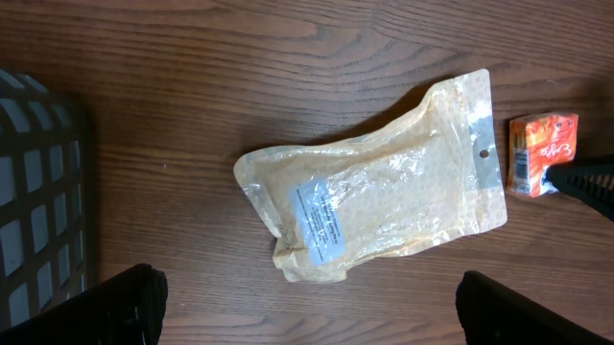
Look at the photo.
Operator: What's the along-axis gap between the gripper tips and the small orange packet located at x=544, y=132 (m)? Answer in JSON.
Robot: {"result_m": 0.199}
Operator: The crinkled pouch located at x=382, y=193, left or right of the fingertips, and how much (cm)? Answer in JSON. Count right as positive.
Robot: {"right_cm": 6.4}
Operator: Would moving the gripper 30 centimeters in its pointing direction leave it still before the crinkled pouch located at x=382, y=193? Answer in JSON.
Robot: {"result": false}
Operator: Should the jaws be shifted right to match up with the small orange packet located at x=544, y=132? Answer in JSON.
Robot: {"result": true}
